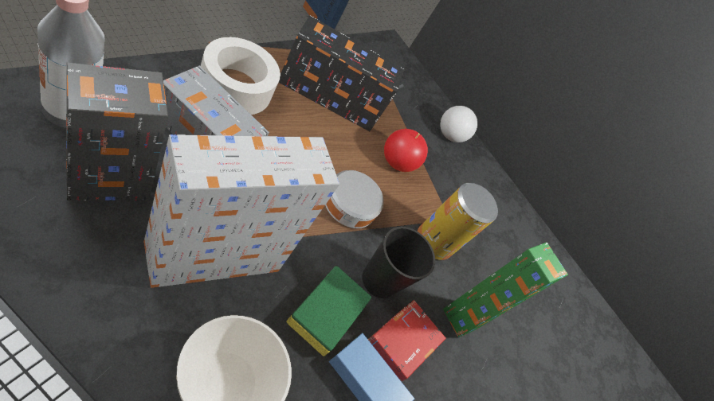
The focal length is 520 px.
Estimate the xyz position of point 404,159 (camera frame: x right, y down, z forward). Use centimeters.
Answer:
(7.5, -6.5, 81.8)

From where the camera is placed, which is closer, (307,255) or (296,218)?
(296,218)

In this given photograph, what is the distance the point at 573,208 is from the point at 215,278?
0.726m

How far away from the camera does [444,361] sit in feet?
2.291

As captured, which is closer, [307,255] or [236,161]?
[236,161]

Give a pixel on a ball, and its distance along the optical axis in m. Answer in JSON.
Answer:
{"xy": [458, 123], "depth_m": 0.918}

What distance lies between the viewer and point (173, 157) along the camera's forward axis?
1.484ft

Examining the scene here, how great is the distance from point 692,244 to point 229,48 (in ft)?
2.719

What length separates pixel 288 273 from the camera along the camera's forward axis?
0.671m

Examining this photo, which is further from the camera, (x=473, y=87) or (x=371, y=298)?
(x=473, y=87)

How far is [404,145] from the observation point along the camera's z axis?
814 mm

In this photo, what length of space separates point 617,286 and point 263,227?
768mm

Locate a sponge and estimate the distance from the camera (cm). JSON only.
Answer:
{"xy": [329, 310], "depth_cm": 63.7}

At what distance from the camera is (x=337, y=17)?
2138 mm

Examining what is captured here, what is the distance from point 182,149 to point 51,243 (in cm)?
22.9

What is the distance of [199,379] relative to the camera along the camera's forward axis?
55.1 centimetres

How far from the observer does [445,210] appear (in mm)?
733

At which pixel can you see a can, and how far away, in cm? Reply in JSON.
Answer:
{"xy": [355, 200], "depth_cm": 74.1}

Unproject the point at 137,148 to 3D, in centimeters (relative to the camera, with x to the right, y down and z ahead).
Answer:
(-23.5, -5.6, 55.5)

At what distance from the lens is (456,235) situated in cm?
73.4
